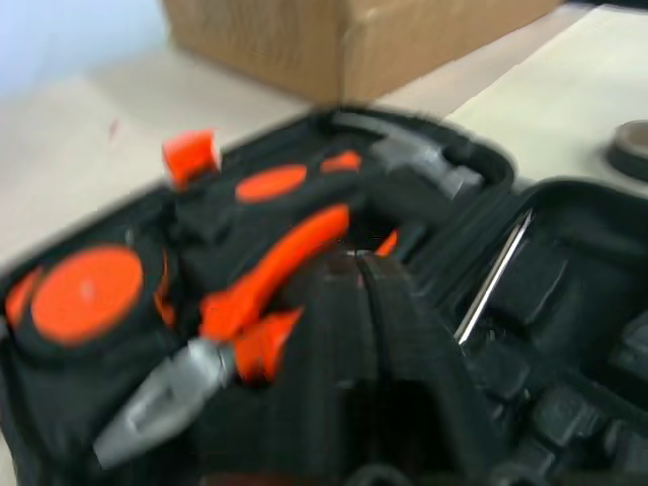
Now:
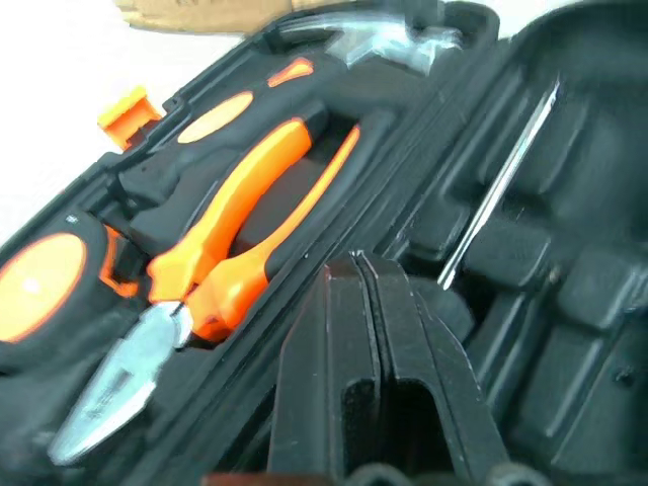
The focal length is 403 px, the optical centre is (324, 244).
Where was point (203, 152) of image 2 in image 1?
[255, 208]
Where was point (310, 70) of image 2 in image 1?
[358, 166]
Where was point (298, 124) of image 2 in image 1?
[343, 211]
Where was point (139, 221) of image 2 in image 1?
[191, 256]
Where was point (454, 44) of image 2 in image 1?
[477, 182]
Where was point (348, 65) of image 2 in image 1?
[388, 169]
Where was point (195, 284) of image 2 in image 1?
[241, 330]
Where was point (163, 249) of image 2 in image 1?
[211, 288]
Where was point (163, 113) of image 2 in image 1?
[221, 160]
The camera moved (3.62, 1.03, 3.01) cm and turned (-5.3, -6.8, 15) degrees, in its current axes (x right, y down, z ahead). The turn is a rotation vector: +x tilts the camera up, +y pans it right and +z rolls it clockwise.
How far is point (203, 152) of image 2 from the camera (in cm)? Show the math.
Same point in image 1: (255, 208)
Lens distortion: small
Corrected for the turn = (255, 208) rotated by (5.3, 6.8, -15) degrees = (291, 184)
Disparity in x = 291 - 203 = 88 px
Pixels from centre = 291 - 324 = -33 px
Depth = (focal length * move right - pixels from centre * move ahead) / disparity = (403 * 3.62 - (-33) * 3.01) / 88 = (1458.86 - (-99.33)) / 88 = 1558.19 / 88 = 17.7 cm
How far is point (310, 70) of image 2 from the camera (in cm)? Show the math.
Same point in image 1: (358, 166)
Lens distortion: small
Corrected for the turn = (358, 166) rotated by (5.3, 6.8, -15) degrees = (380, 113)
Disparity in x = 380 - 310 = 70 px
Pixels from centre = 380 - 324 = 56 px
Depth = (focal length * move right - pixels from centre * move ahead) / disparity = (403 * 3.62 - 56 * 3.01) / 70 = (1458.86 - 168.56) / 70 = 1290.3 / 70 = 18.4 cm
